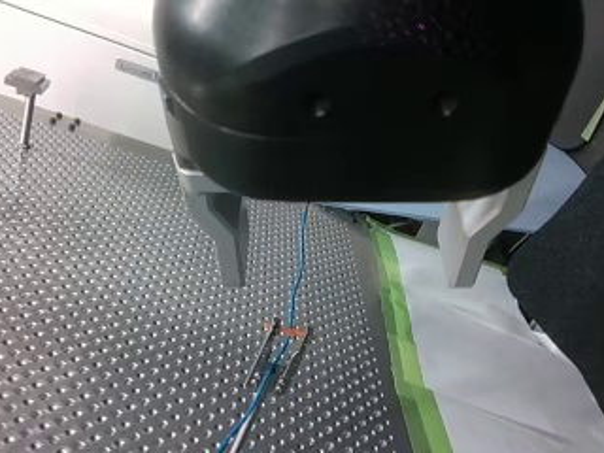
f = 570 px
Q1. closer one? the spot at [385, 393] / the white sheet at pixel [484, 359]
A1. spot at [385, 393]

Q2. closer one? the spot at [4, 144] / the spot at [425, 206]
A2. spot at [4, 144]

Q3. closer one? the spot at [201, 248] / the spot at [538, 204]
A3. spot at [201, 248]

